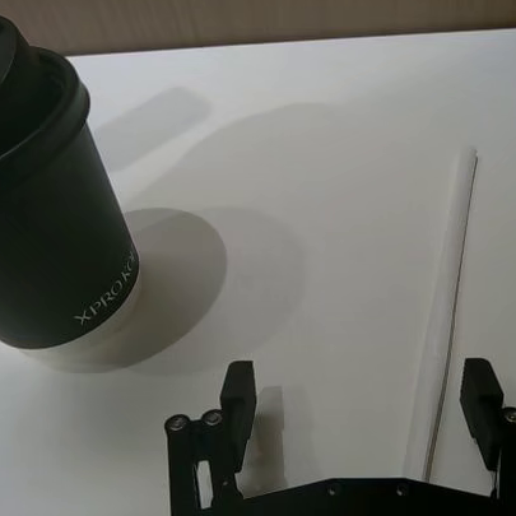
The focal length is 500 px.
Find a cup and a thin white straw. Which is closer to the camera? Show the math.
Cup: pixel (13, 196), depth ≈ 13.9 cm
Thin white straw: pixel (445, 303), depth ≈ 20.5 cm
Compare the depths: 13.9 < 20.5
Closer to the camera: cup
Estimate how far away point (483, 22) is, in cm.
34.6
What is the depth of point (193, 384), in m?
0.190
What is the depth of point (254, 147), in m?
0.283
